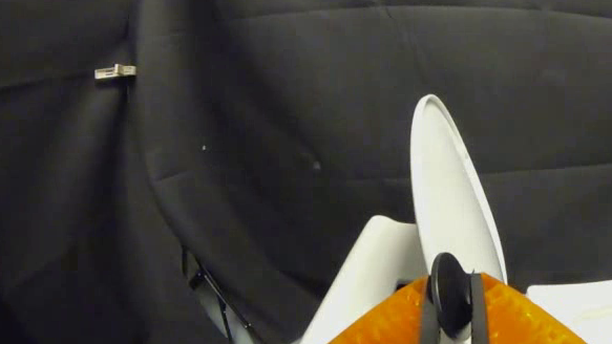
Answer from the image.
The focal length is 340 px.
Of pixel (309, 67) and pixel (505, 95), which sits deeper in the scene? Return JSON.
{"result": "pixel (309, 67)"}
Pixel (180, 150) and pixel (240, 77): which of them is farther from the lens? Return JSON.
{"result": "pixel (180, 150)"}
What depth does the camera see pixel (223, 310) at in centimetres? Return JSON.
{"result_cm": 110.3}
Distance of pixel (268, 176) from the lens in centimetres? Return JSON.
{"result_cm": 82.4}
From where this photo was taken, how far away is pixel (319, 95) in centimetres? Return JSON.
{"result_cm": 69.4}
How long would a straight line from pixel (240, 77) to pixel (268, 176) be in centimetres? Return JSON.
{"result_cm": 26.5}
